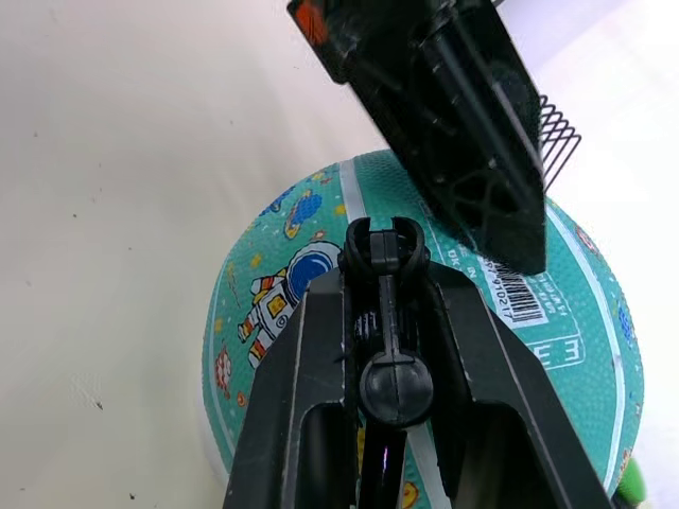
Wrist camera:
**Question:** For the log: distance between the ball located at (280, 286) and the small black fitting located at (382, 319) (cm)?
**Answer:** 3.9cm

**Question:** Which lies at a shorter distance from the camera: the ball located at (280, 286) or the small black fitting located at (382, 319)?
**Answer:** The small black fitting

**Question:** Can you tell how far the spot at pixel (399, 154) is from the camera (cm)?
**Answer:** 10.5cm

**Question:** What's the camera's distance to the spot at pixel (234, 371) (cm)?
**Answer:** 11.1cm

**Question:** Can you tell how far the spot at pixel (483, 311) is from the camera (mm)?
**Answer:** 73mm

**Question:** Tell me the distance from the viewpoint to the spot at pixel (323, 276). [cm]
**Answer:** 8.9cm

